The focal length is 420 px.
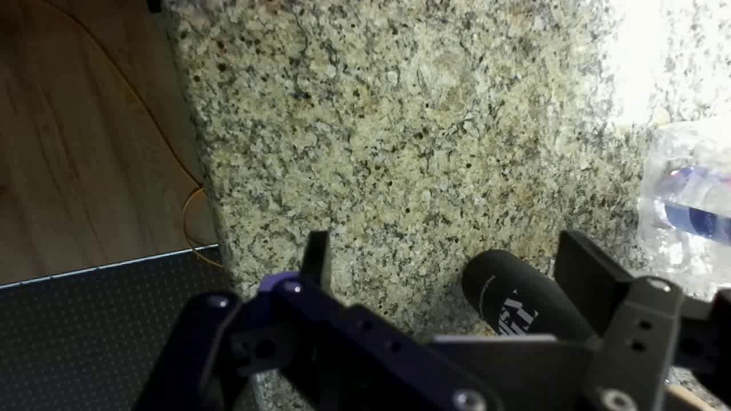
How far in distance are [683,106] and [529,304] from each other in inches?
11.90

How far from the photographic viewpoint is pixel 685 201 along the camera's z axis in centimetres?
43.6

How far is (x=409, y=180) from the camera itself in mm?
402

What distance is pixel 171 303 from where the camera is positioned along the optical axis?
4.083 ft

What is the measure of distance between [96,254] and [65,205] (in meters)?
0.153

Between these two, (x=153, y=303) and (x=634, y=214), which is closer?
(x=634, y=214)

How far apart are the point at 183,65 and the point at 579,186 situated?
0.403m

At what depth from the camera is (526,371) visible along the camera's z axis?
0.087m

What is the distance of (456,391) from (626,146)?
470 millimetres

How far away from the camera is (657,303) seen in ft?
0.358

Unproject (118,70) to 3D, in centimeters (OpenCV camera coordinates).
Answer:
(-63.6, -34.7, 106.8)

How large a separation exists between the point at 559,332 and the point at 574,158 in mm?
207

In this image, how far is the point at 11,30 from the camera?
3.252 feet

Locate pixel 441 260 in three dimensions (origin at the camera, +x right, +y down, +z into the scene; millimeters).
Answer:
(75, 55, 432)

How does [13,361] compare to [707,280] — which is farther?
[13,361]

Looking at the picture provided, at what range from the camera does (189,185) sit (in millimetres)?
1178

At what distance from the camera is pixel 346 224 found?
0.399m

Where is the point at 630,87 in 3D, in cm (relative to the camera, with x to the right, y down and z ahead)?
(27.0, -12.3, 43.3)

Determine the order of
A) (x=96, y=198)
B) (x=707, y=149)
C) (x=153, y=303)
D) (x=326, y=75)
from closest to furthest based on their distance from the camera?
(x=326, y=75) → (x=707, y=149) → (x=96, y=198) → (x=153, y=303)

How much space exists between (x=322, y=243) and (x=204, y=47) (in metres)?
0.261

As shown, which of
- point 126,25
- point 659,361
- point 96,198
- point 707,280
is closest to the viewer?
point 659,361

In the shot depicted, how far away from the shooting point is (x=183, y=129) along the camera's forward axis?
3.733ft

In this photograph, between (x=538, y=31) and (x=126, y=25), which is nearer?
(x=538, y=31)
